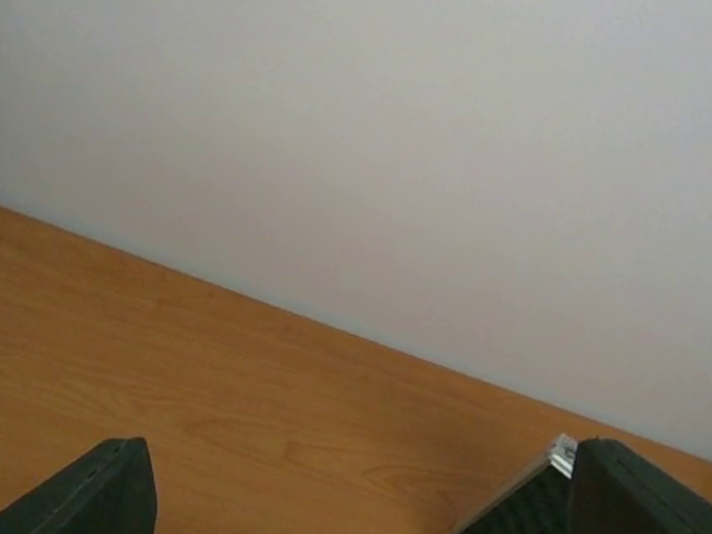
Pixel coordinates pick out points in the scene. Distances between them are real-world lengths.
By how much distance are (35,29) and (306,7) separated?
0.27 metres

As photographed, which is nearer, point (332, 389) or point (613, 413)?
point (332, 389)

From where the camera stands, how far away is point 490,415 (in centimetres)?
88.9

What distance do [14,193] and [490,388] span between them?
0.65 meters

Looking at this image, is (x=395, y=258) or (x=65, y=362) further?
(x=395, y=258)

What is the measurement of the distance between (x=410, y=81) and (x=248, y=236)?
0.27 m

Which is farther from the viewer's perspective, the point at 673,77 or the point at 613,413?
the point at 613,413

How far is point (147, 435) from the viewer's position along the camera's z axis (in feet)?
2.15

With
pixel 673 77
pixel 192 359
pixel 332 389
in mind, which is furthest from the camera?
pixel 332 389

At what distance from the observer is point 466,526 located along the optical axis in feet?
2.10

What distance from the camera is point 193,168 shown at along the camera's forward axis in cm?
73.6

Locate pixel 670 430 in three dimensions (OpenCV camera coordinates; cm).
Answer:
(46.6, 24.3, 99.3)

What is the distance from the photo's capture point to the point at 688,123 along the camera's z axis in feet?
2.23

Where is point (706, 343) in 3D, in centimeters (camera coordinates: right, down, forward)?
(46.2, 10.1, 87.8)

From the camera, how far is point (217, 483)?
65.1 centimetres

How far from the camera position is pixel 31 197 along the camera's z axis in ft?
2.52

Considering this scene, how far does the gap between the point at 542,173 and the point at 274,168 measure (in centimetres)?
29.3

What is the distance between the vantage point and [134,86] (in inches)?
26.66

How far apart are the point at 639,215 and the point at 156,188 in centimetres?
55.0

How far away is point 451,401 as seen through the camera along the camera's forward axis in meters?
0.88

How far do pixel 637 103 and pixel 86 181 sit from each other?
1.977ft

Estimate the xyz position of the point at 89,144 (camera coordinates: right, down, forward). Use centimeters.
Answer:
(-29.1, -13.4, 72.3)

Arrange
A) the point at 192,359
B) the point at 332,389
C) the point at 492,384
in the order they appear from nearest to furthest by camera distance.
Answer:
the point at 192,359 < the point at 332,389 < the point at 492,384
